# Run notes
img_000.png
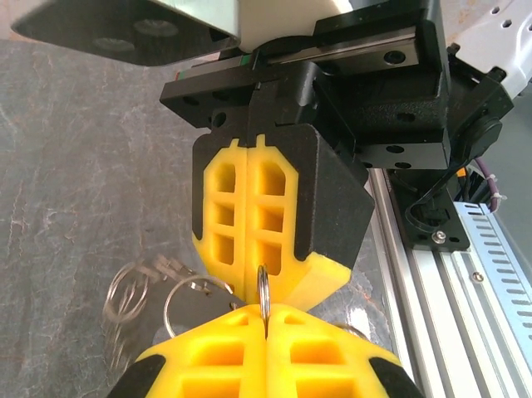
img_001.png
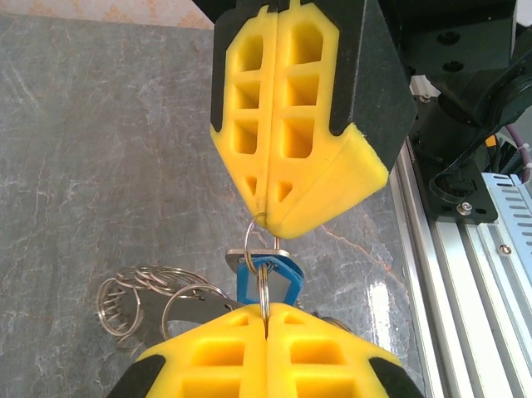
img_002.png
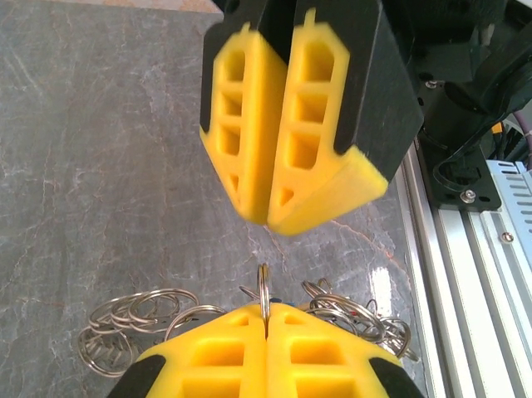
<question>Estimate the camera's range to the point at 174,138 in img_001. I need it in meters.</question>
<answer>Depth: 0.385 m.</answer>
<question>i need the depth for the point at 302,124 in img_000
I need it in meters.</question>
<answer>Somewhere near 0.098 m.</answer>
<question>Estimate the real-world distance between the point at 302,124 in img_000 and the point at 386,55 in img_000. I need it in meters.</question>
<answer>My estimate is 0.031 m.</answer>
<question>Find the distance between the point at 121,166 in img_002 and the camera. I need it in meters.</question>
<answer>Close to 0.348 m.</answer>
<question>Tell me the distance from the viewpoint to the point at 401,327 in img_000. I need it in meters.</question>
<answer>Looks like 0.286 m.</answer>
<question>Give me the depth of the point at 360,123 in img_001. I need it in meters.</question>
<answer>About 0.081 m from the camera.</answer>
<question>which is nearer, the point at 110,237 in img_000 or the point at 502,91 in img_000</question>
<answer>The point at 502,91 in img_000, it seems.</answer>
